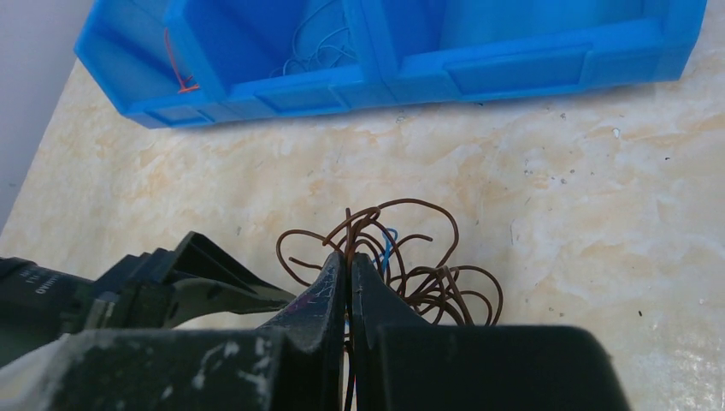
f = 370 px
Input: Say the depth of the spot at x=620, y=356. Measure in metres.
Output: roughly 0.179 meters
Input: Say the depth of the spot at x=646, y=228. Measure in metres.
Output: roughly 0.189 meters
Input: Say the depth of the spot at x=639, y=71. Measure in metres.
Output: roughly 0.181 meters
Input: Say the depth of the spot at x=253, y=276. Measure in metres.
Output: roughly 0.235 meters
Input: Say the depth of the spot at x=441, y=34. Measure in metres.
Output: roughly 0.281 meters
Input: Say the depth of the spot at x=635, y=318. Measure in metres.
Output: roughly 0.181 meters
